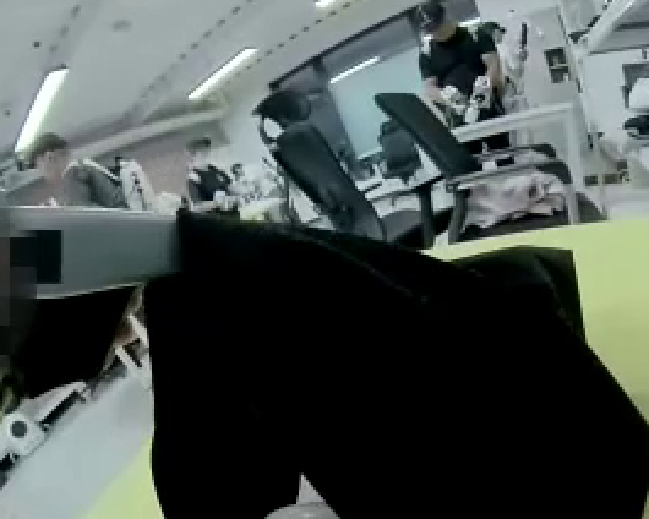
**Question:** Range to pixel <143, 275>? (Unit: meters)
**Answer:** 0.14

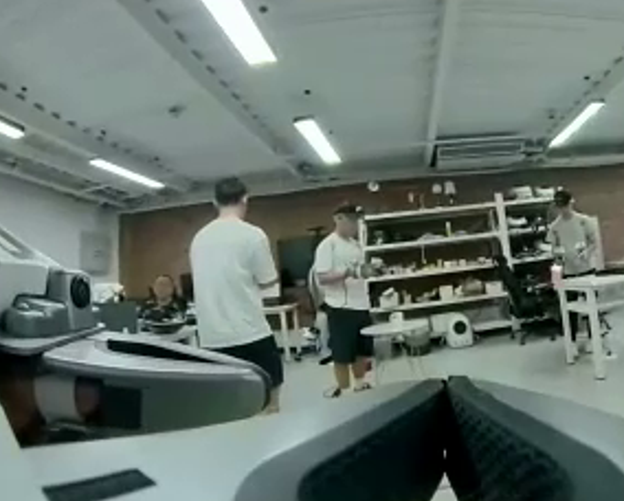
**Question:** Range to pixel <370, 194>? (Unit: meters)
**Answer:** 4.65

